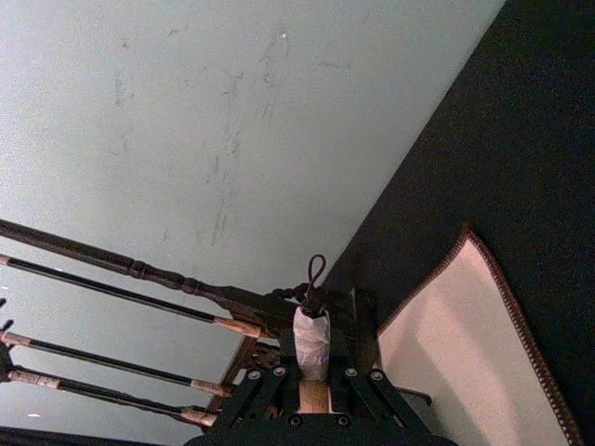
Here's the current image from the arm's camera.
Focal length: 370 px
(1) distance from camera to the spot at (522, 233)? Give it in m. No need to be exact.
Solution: 0.20
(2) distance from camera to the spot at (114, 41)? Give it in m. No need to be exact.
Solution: 0.32
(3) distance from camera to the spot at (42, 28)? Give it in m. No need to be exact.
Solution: 0.32
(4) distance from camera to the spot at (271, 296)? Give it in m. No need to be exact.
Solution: 0.30
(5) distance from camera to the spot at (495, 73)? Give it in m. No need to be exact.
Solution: 0.27
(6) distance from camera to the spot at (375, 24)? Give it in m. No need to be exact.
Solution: 0.30
